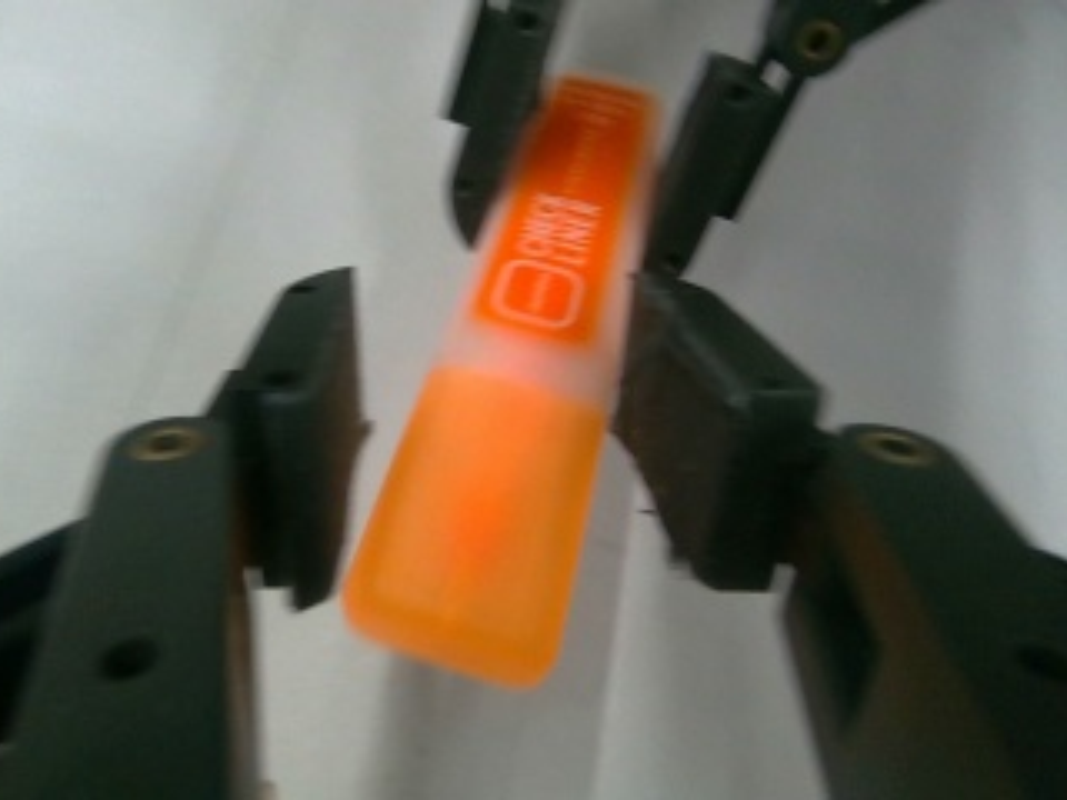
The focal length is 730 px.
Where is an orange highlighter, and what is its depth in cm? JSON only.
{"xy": [461, 575], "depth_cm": 9.1}
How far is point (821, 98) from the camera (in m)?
0.17
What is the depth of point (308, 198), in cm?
17.1
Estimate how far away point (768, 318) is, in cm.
15.7
